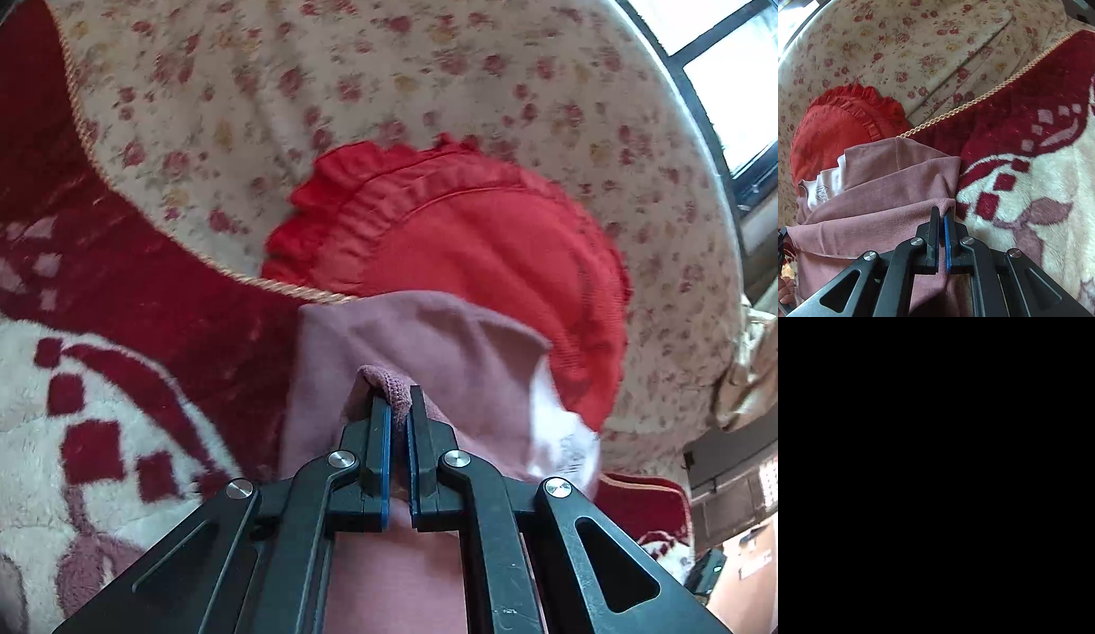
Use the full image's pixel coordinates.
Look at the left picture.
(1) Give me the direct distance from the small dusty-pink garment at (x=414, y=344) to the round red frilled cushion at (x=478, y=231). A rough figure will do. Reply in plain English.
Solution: Roughly 95 millimeters in a straight line.
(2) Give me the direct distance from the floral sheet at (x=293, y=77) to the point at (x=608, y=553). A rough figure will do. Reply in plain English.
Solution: Roughly 345 millimeters in a straight line.
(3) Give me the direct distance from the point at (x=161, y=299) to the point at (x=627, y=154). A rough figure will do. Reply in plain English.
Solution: Roughly 483 millimeters in a straight line.
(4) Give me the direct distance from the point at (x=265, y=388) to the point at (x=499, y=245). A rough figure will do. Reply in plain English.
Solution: Roughly 172 millimeters in a straight line.
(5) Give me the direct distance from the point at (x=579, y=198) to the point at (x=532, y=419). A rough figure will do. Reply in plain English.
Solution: Roughly 272 millimeters in a straight line.
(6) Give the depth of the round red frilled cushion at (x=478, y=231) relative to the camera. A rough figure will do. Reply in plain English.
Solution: Looks like 209 millimeters.
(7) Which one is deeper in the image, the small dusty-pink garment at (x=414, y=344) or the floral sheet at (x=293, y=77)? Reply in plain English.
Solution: the floral sheet
